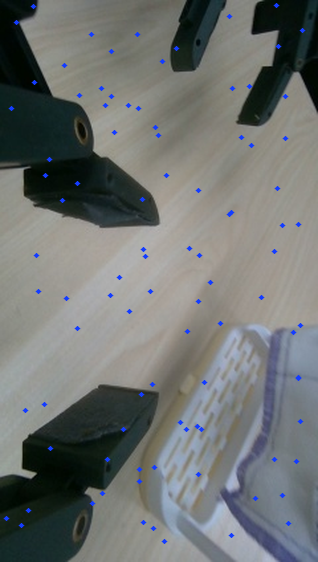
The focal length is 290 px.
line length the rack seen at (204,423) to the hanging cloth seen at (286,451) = 8 cm
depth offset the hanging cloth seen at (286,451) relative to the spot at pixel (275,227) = -18 cm
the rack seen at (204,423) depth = 22 cm
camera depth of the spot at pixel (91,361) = 19 cm
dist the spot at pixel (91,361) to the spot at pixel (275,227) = 26 cm
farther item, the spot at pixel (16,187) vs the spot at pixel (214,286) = the spot at pixel (214,286)
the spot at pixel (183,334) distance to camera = 24 cm
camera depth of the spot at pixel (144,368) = 21 cm
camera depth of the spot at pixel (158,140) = 25 cm
